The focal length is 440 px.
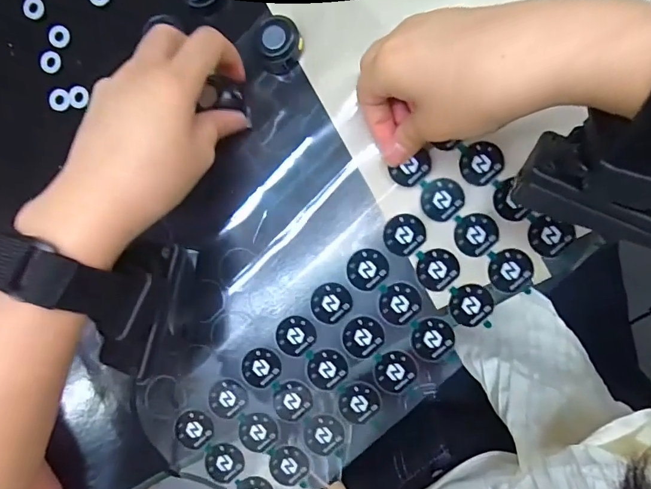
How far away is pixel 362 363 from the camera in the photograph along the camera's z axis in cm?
25.8

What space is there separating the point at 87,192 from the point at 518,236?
0.219 metres

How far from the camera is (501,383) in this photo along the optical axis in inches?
12.52

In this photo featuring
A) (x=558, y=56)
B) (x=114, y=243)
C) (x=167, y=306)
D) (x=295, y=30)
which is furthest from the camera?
(x=295, y=30)

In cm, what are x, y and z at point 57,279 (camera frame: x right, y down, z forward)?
(-10.9, 1.4, 17.9)

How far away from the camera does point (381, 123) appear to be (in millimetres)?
242

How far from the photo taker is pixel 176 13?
0.906ft

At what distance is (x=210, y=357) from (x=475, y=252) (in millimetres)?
170

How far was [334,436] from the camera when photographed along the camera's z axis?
26.2cm

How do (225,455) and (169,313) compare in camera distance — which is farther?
(225,455)

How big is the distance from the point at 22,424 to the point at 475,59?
0.248 meters

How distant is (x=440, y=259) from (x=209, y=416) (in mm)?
169

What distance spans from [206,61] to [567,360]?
0.339 m

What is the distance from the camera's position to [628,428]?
9.19 inches

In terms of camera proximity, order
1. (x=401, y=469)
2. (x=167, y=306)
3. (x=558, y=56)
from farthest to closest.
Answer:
(x=401, y=469), (x=167, y=306), (x=558, y=56)

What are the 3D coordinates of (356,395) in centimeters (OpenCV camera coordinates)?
(1.8, 8.9, 25.9)

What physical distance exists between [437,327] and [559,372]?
0.497 feet

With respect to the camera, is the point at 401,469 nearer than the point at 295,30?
No

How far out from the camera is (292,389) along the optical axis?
26.3 centimetres

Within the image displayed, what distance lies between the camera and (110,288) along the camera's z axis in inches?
8.21

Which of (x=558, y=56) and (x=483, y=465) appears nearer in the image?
(x=558, y=56)

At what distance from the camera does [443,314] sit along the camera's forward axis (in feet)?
0.823

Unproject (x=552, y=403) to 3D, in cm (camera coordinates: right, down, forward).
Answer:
(16.0, 11.2, 30.8)
